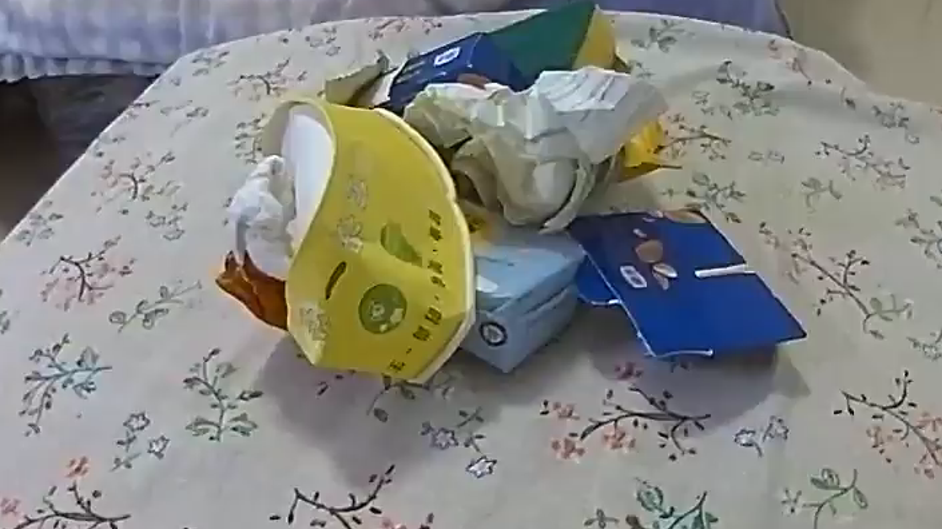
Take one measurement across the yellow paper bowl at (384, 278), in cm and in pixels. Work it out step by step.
Real span ≈ 9.4 cm
Opposite edges: (356, 108), (391, 377)
Span in pixels = √((391 - 356)² + (377 - 108)²) = 271 px
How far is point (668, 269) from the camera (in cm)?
32.3
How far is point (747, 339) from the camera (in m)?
0.297
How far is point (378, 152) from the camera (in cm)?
27.1
